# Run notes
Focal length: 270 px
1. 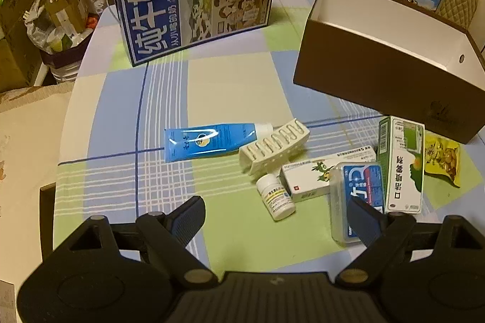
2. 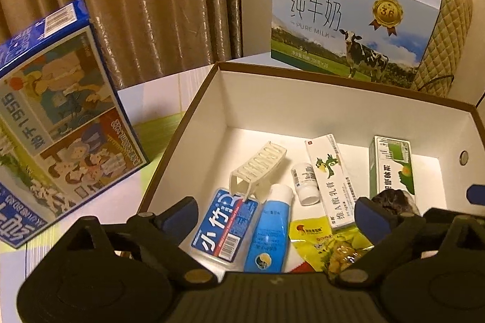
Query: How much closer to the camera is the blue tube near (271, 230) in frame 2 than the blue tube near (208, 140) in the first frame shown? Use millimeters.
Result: 55 millimeters
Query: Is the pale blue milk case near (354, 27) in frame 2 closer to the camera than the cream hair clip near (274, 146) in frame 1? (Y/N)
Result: N
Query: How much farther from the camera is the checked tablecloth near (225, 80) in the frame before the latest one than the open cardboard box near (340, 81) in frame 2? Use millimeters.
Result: 106 millimeters
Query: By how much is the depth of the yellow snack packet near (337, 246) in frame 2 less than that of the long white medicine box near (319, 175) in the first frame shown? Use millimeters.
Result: 44 millimeters
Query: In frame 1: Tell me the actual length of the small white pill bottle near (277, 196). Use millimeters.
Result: 52 millimeters
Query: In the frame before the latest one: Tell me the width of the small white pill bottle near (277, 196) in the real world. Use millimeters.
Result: 28 millimeters
